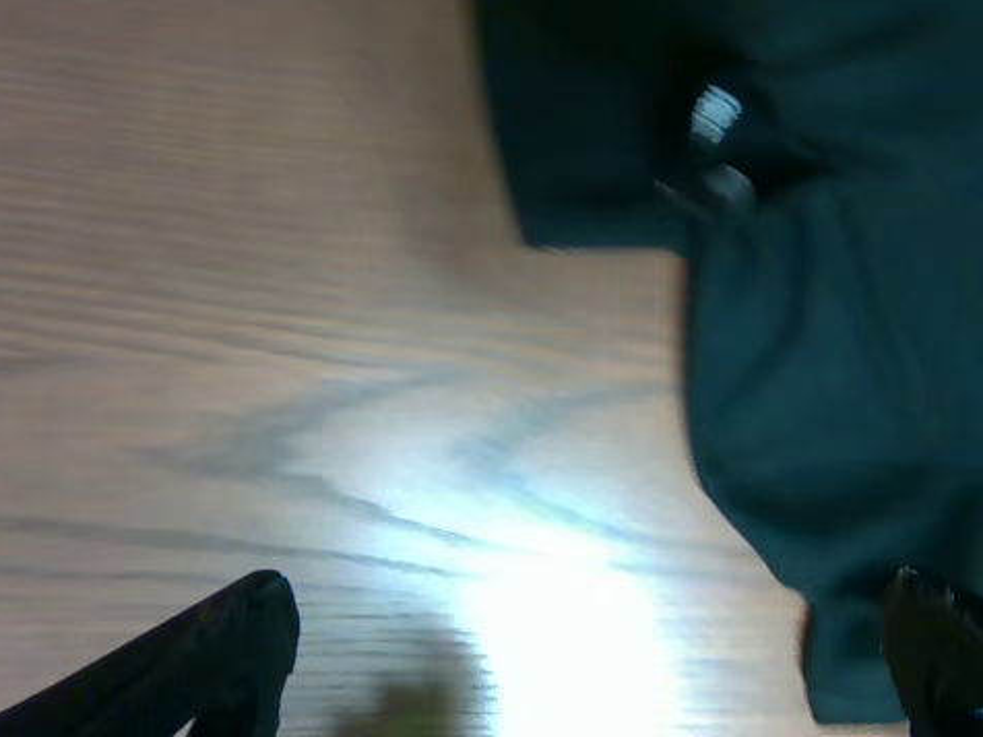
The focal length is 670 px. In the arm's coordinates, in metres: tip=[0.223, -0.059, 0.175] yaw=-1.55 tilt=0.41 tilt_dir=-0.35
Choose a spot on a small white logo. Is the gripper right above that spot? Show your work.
Small white logo: at (717, 110)
Where the gripper would land: (517, 415)
Gap right in the picture ≈ 0.083 m
Gap up in the picture ≈ 0.127 m
Picture right, in the arm's axes = (cos(yaw), sin(yaw)) = (cos(-1.55), sin(-1.55)) = (0.021, -1.000)
Picture up, in the arm's axes = (-sin(yaw), cos(yaw)) = (1.000, 0.021)
Move = gap right × picture right + gap up × picture up = 0.083 × (0.021, -1.000) + 0.127 × (1.000, 0.021) = (0.129, -0.080) m
Target = tip + move = (0.223, -0.059) + (0.129, -0.080) = (0.352, -0.139) m
Length of the move = √(0.129² + (-0.080)²) = 0.152 m
Lined up (within 0.02 m)? 0.152 ≥ 0.02, so no
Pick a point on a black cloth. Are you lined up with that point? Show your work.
Black cloth: at (969, 292)
Where the gripper would land: (517, 415)
Gap right in the picture ≈ 0.204 m
Gap up in the picture ≈ 0.054 m
Picture right, in the arm's axes = (cos(yaw), sin(yaw)) = (cos(-1.55), sin(-1.55)) = (0.021, -1.000)
Picture up, in the arm's axes = (-sin(yaw), cos(yaw)) = (1.000, 0.021)
Move = gap right × picture right + gap up × picture up = 0.204 × (0.021, -1.000) + 0.054 × (1.000, 0.021) = (0.058, -0.203) m
Target = tip + move = (0.223, -0.059) + (0.058, -0.203) = (0.281, -0.262) m
Length of the move = √(0.058² + (-0.203)²) = 0.211 m
Lined up (within 0.02 m)? 0.211 ≥ 0.02, so no
